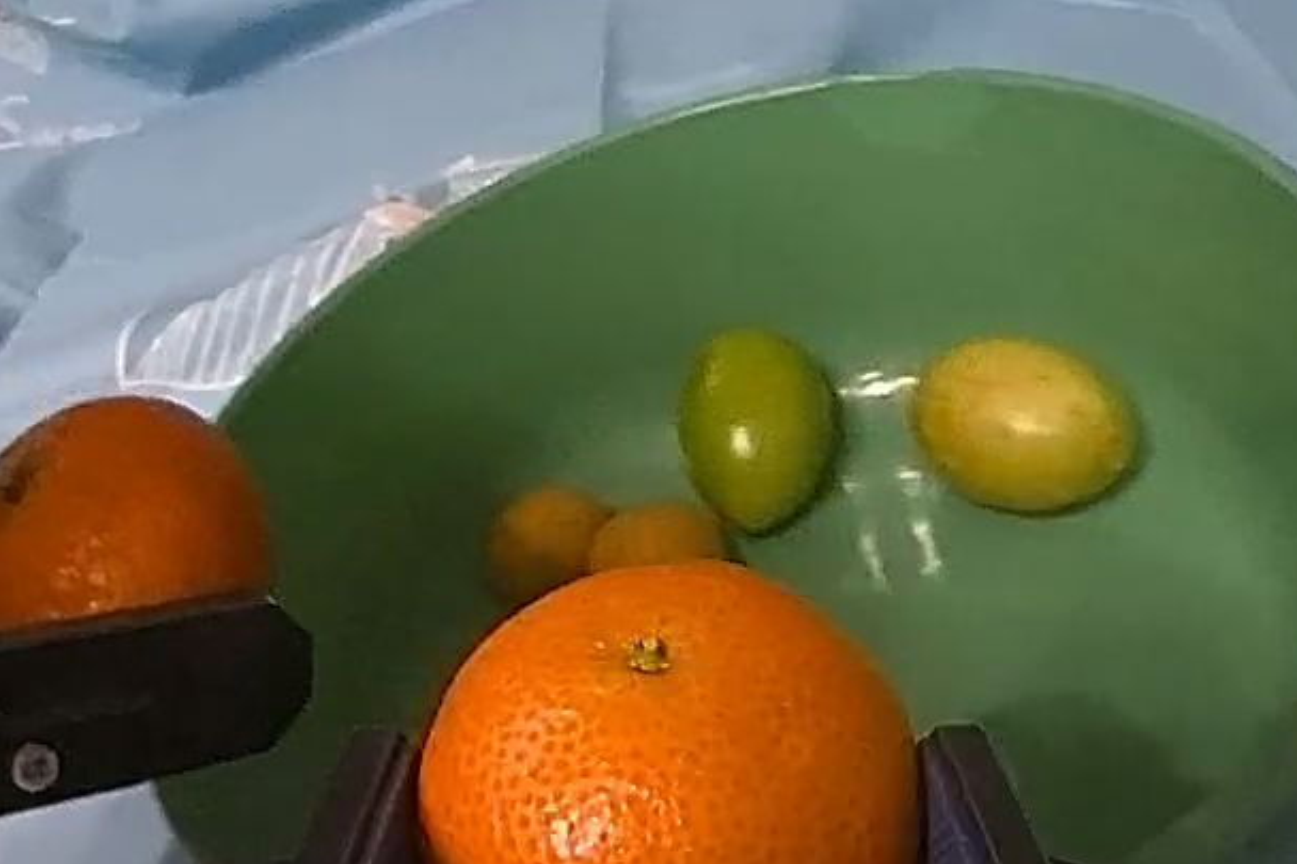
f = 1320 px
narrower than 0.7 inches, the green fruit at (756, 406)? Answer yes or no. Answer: no
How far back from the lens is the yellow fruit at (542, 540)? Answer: Looks like 10.8 inches.
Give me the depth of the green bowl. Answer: 8.9 inches.
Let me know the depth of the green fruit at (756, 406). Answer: Looks like 10.8 inches.
